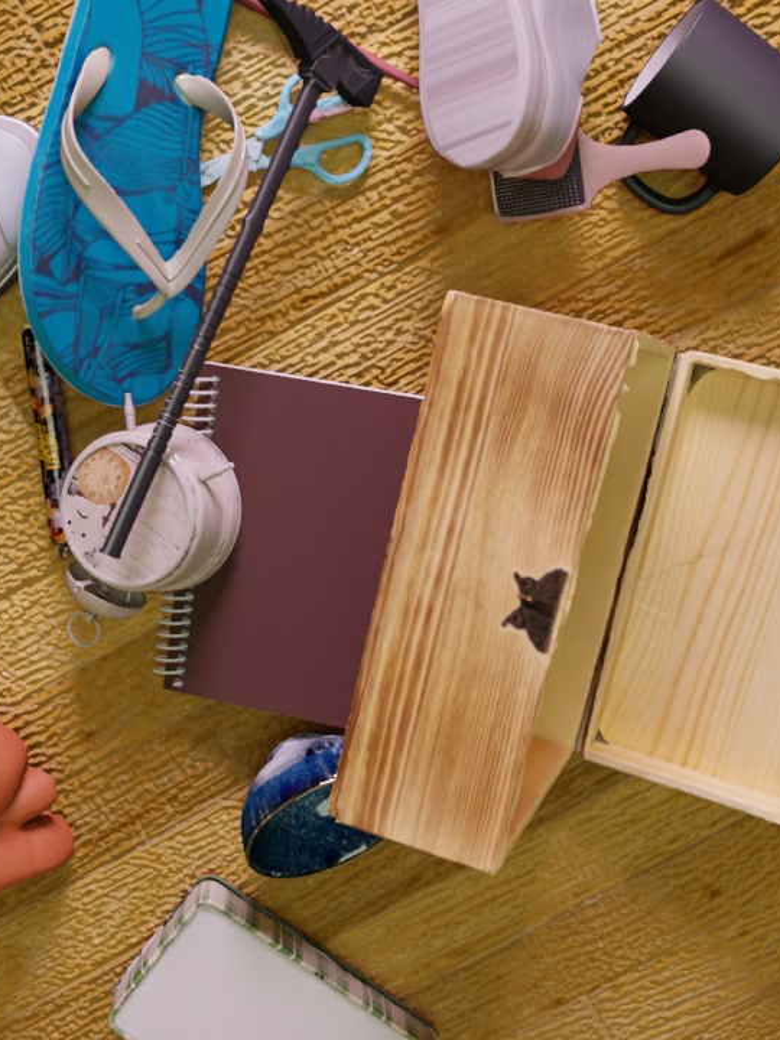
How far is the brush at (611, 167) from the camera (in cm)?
77.8
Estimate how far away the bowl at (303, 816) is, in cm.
84.3
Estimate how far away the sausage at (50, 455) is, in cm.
81.8
